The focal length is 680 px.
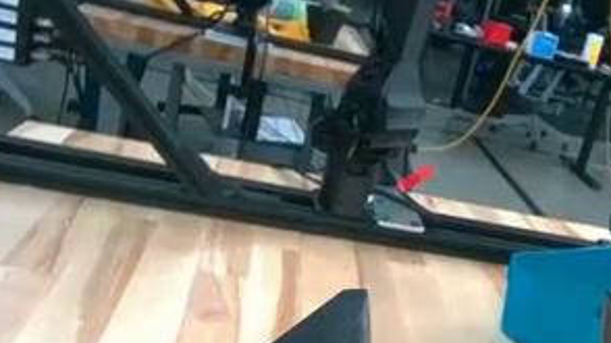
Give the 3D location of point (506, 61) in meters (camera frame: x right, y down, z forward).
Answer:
(1.345, -0.744, 4.416)

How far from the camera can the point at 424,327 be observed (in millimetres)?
543

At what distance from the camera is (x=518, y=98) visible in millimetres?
4571

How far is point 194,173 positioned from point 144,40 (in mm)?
1065

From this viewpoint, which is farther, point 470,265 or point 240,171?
point 240,171

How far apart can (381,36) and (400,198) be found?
17.8cm

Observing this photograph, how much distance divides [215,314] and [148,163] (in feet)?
0.87

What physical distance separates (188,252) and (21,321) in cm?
15.6

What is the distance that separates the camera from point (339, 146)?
68.2 centimetres

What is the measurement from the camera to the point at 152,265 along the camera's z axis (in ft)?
1.85

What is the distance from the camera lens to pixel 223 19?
72.68 inches

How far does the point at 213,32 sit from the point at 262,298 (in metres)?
1.28

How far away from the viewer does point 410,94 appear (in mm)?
652

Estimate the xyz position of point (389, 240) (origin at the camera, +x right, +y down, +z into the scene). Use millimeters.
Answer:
(88, 70, 689)

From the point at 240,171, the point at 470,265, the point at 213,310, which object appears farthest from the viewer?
the point at 240,171

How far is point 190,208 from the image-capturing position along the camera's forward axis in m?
0.68

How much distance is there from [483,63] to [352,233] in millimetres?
4038

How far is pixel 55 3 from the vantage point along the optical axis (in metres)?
0.62

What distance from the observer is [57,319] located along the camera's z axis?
473 mm

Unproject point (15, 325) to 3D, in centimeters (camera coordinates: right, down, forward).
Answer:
(-17.7, 9.7, 46.0)

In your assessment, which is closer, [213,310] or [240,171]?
[213,310]

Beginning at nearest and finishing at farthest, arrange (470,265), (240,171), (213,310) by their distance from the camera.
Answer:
(213,310), (470,265), (240,171)
